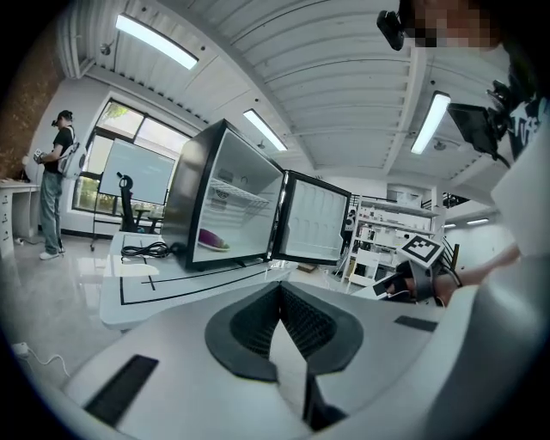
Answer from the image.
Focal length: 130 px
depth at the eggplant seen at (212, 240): 18 inches.
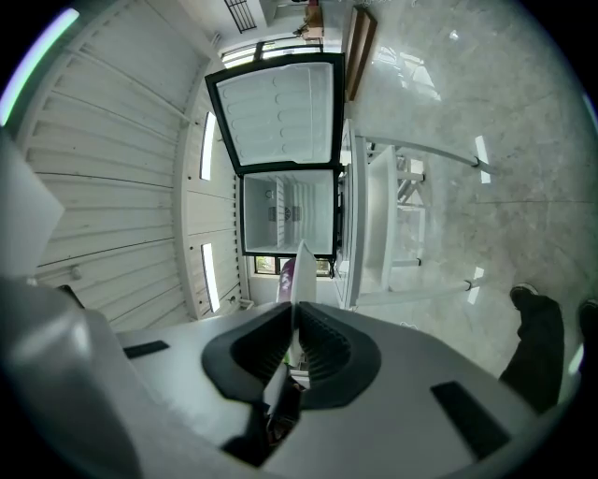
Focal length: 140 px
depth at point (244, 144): 19 inches.
